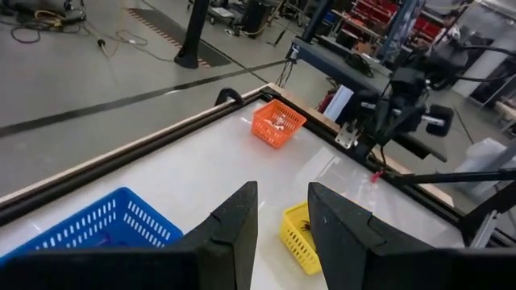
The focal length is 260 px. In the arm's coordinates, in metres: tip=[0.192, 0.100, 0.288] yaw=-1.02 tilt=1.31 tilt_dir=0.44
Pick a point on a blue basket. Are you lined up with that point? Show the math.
Blue basket: at (118, 222)
Going straight down, the gripper lands: below the picture
Error right in the picture ≈ -0.116 m
Error up in the picture ≈ 0.157 m
Picture right, in the arm's axes = (cos(yaw), sin(yaw)) = (cos(-1.02), sin(-1.02)) = (0.523, -0.852)
Picture up, in the arm's axes = (-sin(yaw), cos(yaw)) = (0.852, 0.523)
Move = error right * picture right + error up * picture up = -0.116 * (0.523, -0.852) + 0.157 * (0.852, 0.523) = (0.073, 0.181) m
Goal = tip + move = (0.192, 0.100) + (0.073, 0.181) = (0.265, 0.281) m
Distance to move = sqrt(0.073^2 + 0.181^2) = 0.195 m
Lined up (within 0.02 m)? 0.195 >= 0.02, so no
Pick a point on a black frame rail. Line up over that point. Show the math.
Black frame rail: at (40, 196)
Going straight down, the gripper lands: below the picture
Error right in the picture ≈ -0.222 m
Error up in the picture ≈ 0.167 m
Picture right, in the arm's axes = (cos(yaw), sin(yaw)) = (cos(-1.02), sin(-1.02)) = (0.523, -0.852)
Picture up, in the arm's axes = (-sin(yaw), cos(yaw)) = (0.852, 0.523)
Move = error right * picture right + error up * picture up = -0.222 * (0.523, -0.852) + 0.167 * (0.852, 0.523) = (0.026, 0.276) m
Goal = tip + move = (0.192, 0.100) + (0.026, 0.276) = (0.218, 0.376) m
Distance to move = sqrt(0.026^2 + 0.276^2) = 0.277 m
Lined up before the move (within 0.02 m)? 0.277 >= 0.02, so no
